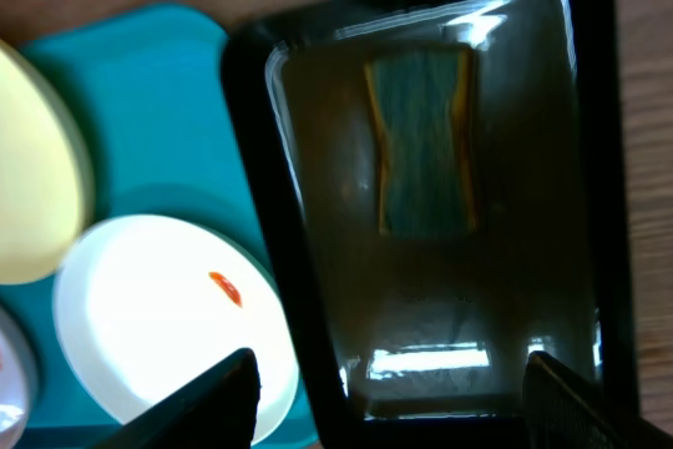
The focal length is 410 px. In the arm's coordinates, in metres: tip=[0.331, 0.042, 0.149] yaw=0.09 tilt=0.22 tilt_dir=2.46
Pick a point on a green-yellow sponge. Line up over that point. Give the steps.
Green-yellow sponge: pixel (424, 144)
Going straight down, the gripper lands at: (431, 211)
Gap right in the picture ≈ -0.005 m
Gap up in the picture ≈ 0.040 m
Picture right, in the arm's axes = (cos(yaw), sin(yaw)) = (cos(0.09), sin(0.09)) = (0.996, 0.090)
Picture up, in the arm's axes = (-sin(yaw), cos(yaw)) = (-0.090, 0.996)
Move = gap right · picture right + gap up · picture up = -0.005 · (0.996, 0.090) + 0.040 · (-0.090, 0.996) = (-0.009, 0.039) m
Goal = tip + move = (0.331, 0.042) + (-0.009, 0.039) = (0.322, 0.081) m
Length of the move = √((-0.009)² + 0.039²) = 0.040 m
Already lined up (within 0.02 m)? 0.040 ≥ 0.02, so no
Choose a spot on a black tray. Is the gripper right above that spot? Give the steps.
Black tray: pixel (592, 187)
Going straight down, the gripper lands at: (431, 211)
Gap right in the picture ≈ 0.089 m
Gap up in the picture ≈ 0.018 m
Picture right, in the arm's axes = (cos(yaw), sin(yaw)) = (cos(0.09), sin(0.09)) = (0.996, 0.090)
Picture up, in the arm's axes = (-sin(yaw), cos(yaw)) = (-0.090, 0.996)
Move = gap right · picture right + gap up · picture up = 0.089 · (0.996, 0.090) + 0.018 · (-0.090, 0.996) = (0.087, 0.026) m
Goal = tip + move = (0.331, 0.042) + (0.087, 0.026) = (0.418, 0.068) m
Length of the move = √(0.087² + 0.026²) = 0.091 m
Lined up (within 0.02 m)? 0.091 ≥ 0.02, so no
